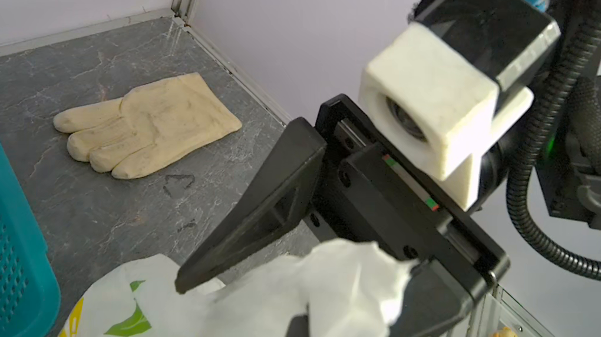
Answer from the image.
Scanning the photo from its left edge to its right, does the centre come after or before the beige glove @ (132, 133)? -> After.
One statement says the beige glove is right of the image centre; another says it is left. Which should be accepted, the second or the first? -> The second.
